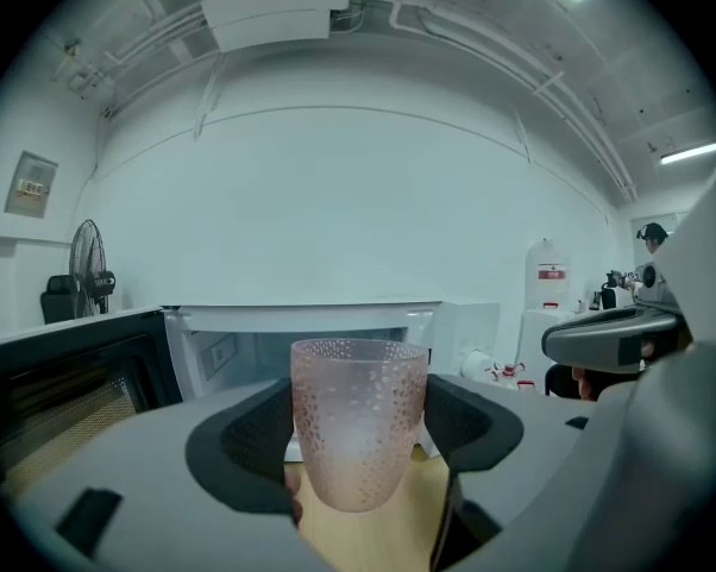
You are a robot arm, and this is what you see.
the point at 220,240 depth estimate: 393 millimeters
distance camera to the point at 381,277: 483 millimeters
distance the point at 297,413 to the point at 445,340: 184 millimeters
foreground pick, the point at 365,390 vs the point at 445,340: the point at 365,390
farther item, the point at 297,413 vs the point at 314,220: the point at 314,220
